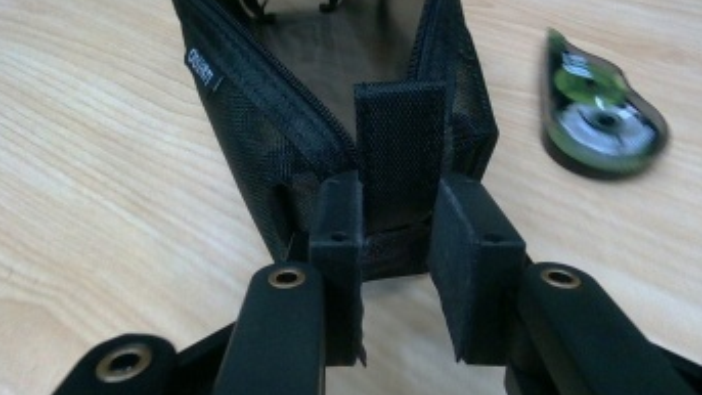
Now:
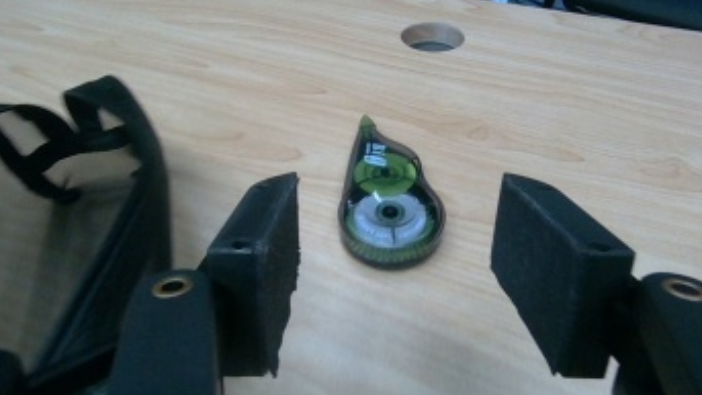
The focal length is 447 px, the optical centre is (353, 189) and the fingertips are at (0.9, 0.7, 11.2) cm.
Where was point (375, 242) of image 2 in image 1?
[598, 147]
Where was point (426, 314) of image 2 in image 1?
[652, 225]
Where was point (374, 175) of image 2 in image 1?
[579, 85]
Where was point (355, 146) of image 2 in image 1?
[543, 57]
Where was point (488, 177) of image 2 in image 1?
[692, 101]
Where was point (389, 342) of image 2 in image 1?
[618, 249]
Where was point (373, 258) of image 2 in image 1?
[594, 164]
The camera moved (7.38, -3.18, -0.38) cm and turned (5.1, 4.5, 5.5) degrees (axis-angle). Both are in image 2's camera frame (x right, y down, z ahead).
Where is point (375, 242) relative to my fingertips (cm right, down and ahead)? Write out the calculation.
Same point in image 1: (598, 147)
Lens distortion: small
Without the rotation = (598, 147) rotated by (-5.1, -4.5, -5.5) degrees = (550, 167)
Disparity in x = 550 − 375 = 175 px
Pixels from centre = 550 − 353 = 197 px
Depth = (focal length × move right − pixels from centre × move ahead) ÷ disparity = (447 × 7.38 − 197 × (-0.38)) ÷ 175 = (3298.86 − (-74.86)) ÷ 175 = 3373.72 ÷ 175 = 19.3 cm
Right of the camera = (x − centre x) × depth ÷ focal length = (375 − 353) × 19.3 ÷ 447 = 0.9 cm
Down from the camera = (y − centre y) × depth ÷ focal length = (242 − 189) × 19.3 ÷ 447 = 2.3 cm
From the fingertips = (right, down, depth) − fingertips = (0.9, 2.3, 19.3) − (0.9, 0.7, 11.2) = (0.0, 1.6, 8.1) cm
Would the fingertips close on that exact spot? no
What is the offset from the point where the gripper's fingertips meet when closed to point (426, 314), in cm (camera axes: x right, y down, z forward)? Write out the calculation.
Same point in image 1: (652, 225)
Lens distortion: small
Without the rotation = (652, 225) rotated by (-5.1, -4.5, -5.5) degrees = (610, 236)
Disparity in x = 610 − 426 = 184 px
Pixels from centre = 610 − 353 = 257 px
Depth = (focal length × move right − pixels from centre × move ahead) ÷ disparity = (447 × 7.38 − 257 × (-0.38)) ÷ 184 = (3298.86 − (-97.66)) ÷ 184 = 3396.52 ÷ 184 = 18.5 cm
Right of the camera = (x − centre x) × depth ÷ focal length = (426 − 353) × 18.5 ÷ 447 = 3.0 cm
Down from the camera = (y − centre y) × depth ÷ focal length = (314 − 189) × 18.5 ÷ 447 = 5.2 cm
From the fingertips = (right, down, depth) − fingertips = (3.0, 5.2, 18.5) − (0.9, 0.7, 11.2) = (2.1, 4.5, 7.3) cm
Would the fingertips close on that exact spot? no
